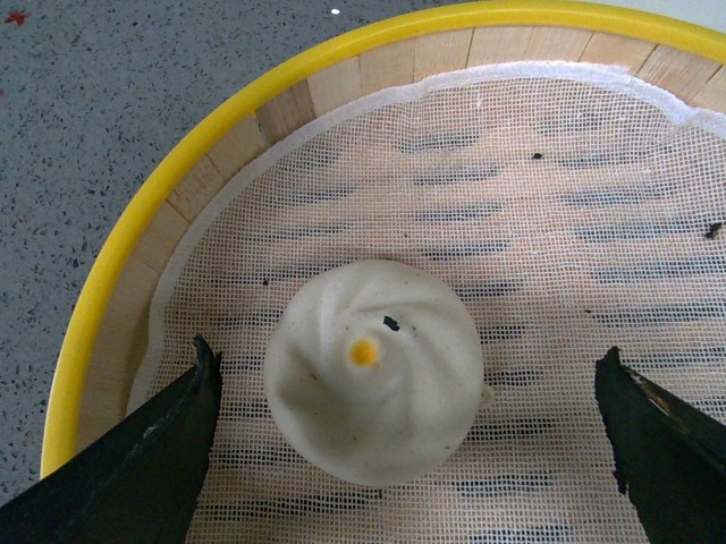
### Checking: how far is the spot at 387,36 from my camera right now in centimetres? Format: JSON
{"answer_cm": 12.6}

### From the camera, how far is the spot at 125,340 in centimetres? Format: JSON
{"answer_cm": 11.5}

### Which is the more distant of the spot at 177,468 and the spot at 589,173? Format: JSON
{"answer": "spot at 589,173"}

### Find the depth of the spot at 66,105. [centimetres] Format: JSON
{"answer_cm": 20.3}

